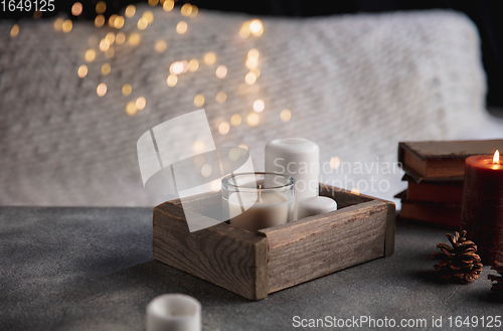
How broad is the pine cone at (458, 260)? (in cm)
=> In reality, the pine cone at (458, 260) is 5 cm wide.
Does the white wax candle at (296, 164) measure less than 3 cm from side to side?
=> Nope
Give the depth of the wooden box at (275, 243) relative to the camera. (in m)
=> The wooden box at (275, 243) sits 0.77 m from the camera.
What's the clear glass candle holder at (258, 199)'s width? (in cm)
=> The clear glass candle holder at (258, 199) is approximately 8 cm in width.
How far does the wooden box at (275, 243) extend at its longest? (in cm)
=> At its longest, the wooden box at (275, 243) measures roughly 26 cm.
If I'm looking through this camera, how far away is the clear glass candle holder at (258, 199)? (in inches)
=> In camera coordinates, the clear glass candle holder at (258, 199) has a depth of 32 in.
